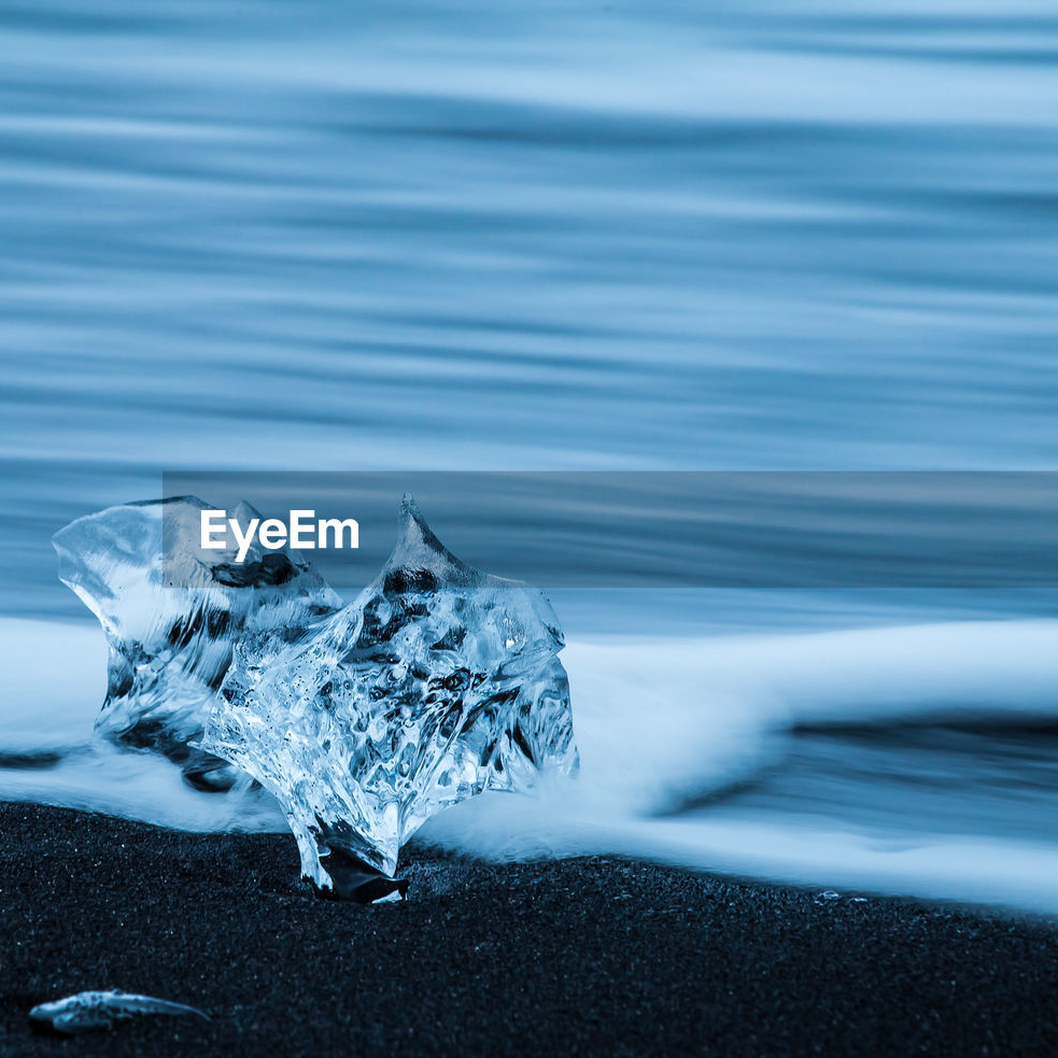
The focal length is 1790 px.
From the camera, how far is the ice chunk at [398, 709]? 1.537 metres
